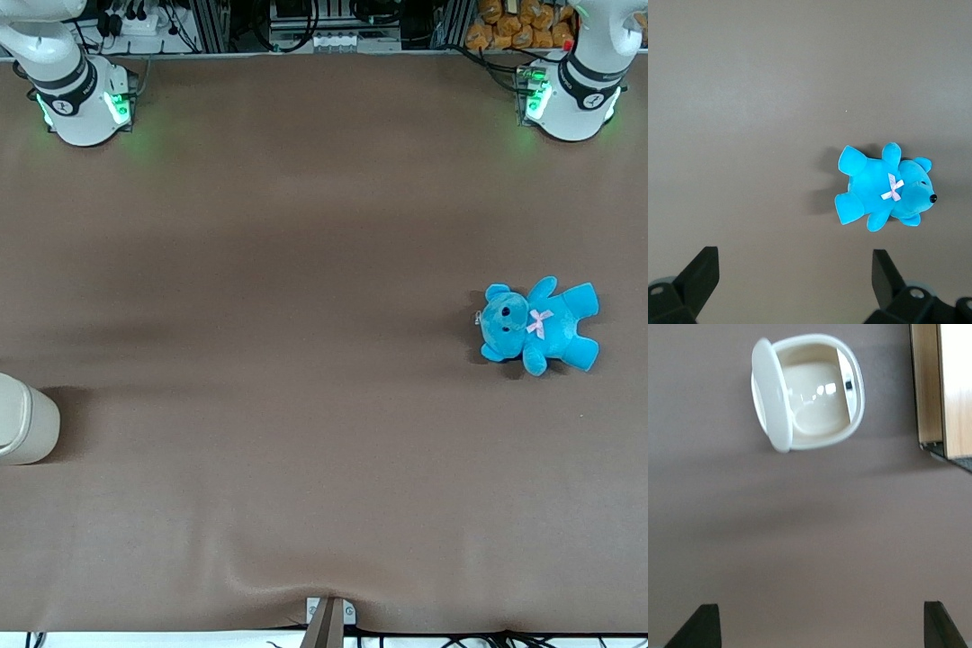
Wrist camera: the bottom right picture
Question: Any idea how wide the trash can at pixel 808,394 is? Give it in meters. A rough figure will do. Format: JSON
Answer: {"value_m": 0.13}

Question: Please estimate how far the lid at pixel 769,396 lies from the trash can at pixel 808,394. Give it in meters. A rough figure will do. Format: JSON
Answer: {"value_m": 0.15}

Question: Give me the range from the camera to the lid at pixel 769,396. Give it in meters. A rough figure will do. Format: JSON
Answer: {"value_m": 0.39}

